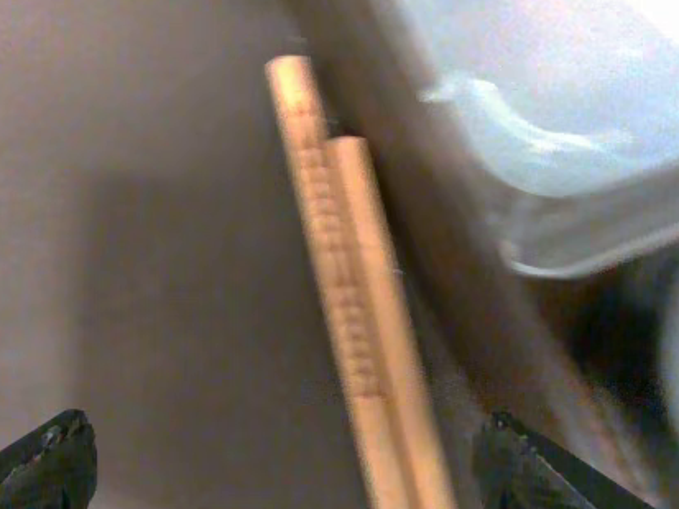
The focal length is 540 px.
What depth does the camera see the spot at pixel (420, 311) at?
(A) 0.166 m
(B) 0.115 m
(B)
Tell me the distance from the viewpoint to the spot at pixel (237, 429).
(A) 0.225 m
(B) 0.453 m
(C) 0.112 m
(C)
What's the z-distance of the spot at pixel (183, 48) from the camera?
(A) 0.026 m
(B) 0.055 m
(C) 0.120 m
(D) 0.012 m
(C)
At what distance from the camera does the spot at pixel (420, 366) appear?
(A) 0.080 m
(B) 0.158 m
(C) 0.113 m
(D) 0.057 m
(C)
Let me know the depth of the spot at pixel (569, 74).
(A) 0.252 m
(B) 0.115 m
(B)
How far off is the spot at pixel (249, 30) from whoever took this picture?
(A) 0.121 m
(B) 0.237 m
(A)
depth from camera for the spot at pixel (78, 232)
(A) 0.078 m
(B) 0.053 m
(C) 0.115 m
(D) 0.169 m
(C)
